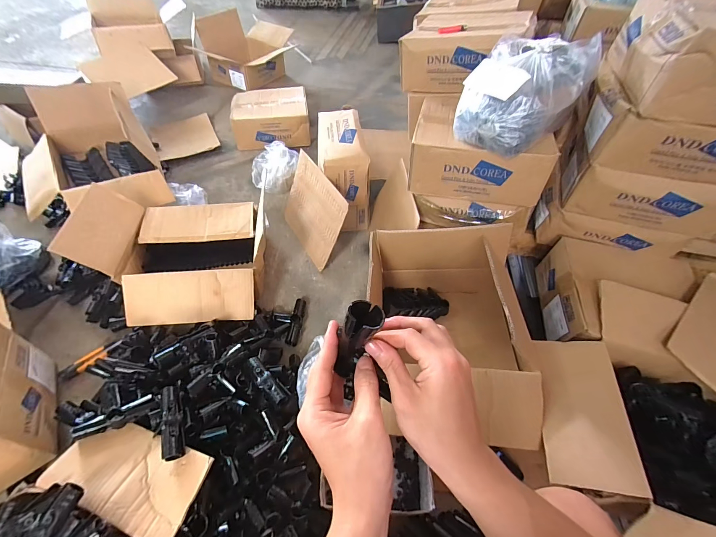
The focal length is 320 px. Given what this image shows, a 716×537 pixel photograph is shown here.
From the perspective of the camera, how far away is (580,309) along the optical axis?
70.5 cm

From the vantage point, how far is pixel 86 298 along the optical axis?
0.90 m

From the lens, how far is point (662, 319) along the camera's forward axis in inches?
26.89

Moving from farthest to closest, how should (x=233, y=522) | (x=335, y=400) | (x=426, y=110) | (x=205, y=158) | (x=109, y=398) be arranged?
(x=205, y=158) > (x=426, y=110) > (x=109, y=398) > (x=233, y=522) > (x=335, y=400)

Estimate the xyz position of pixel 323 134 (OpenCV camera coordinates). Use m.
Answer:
(-0.111, -0.433, 1.026)

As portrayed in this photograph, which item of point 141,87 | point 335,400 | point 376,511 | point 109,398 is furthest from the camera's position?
point 141,87

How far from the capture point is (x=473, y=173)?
76.5cm

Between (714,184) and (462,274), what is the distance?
535 mm

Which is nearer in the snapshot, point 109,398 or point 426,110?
point 109,398

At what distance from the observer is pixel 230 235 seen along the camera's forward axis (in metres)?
0.96

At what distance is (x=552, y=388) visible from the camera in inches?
24.24

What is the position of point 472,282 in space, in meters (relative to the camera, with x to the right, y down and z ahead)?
(0.309, 0.038, 0.860)

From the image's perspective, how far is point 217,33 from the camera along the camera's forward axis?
1.85 meters

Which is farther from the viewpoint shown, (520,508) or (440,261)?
(440,261)

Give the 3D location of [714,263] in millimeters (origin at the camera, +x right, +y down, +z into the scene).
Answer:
(945, -14, 842)

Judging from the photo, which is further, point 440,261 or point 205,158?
point 205,158

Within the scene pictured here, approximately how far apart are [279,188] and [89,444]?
2.977 feet

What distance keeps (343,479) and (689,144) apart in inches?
33.38

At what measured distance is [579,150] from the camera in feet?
2.61

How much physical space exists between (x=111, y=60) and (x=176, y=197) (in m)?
1.05

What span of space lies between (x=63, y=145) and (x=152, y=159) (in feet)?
0.96

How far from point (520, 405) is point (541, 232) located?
1.657 feet

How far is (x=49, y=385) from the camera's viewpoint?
28.24 inches
